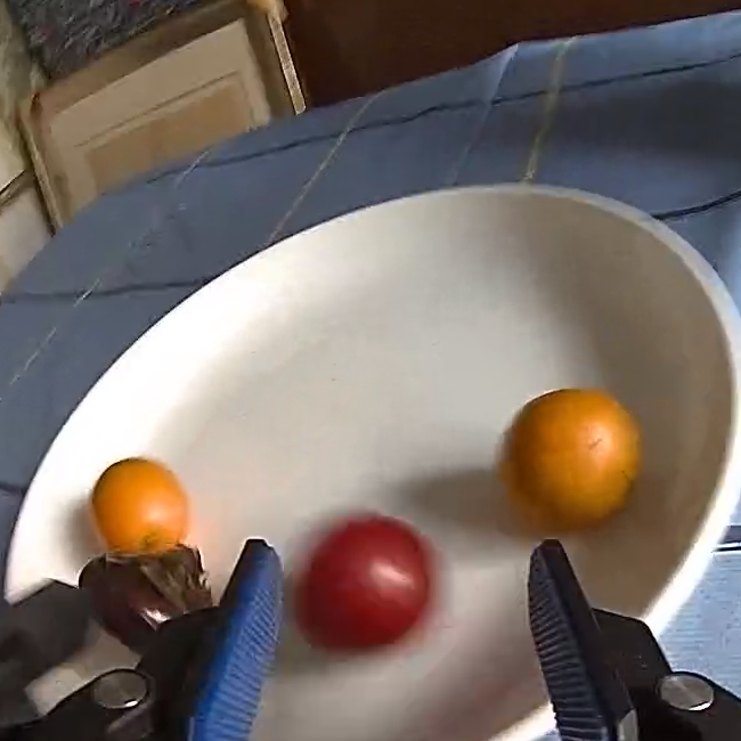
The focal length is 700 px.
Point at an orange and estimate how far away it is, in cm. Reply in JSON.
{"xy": [139, 502], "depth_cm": 21.8}
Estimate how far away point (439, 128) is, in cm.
44.4
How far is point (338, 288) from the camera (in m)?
0.312
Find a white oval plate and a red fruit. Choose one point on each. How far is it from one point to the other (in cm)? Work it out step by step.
White oval plate: pixel (360, 363), depth ≈ 28.3 cm
Red fruit: pixel (367, 584), depth ≈ 16.6 cm
Offset across the image ≈ 5.7 cm
Depth offset = 28.3 − 16.6 = 11.7 cm
Total distance = √(offset across the image² + depth offset²) = √(5.7² + 11.7²) = 13.0 cm
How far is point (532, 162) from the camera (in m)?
0.370
